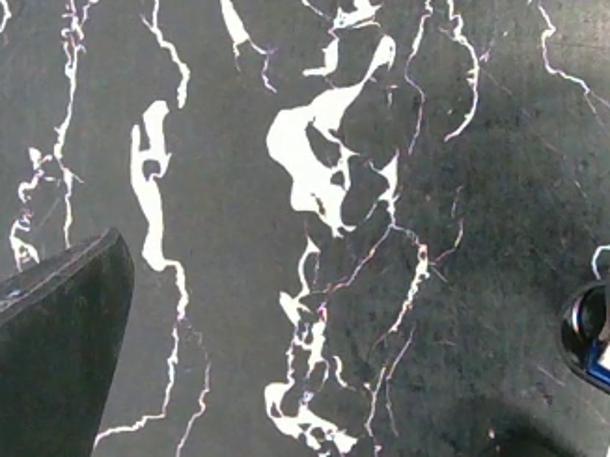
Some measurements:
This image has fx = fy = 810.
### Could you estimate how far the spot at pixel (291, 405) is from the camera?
250 millimetres.

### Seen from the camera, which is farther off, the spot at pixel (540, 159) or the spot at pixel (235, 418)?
The spot at pixel (235, 418).

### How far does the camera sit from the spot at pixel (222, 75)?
241 millimetres.

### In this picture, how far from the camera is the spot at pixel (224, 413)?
258 millimetres.

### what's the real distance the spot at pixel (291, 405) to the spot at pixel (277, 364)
13 millimetres.

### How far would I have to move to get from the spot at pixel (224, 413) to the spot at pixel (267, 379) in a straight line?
19 millimetres.

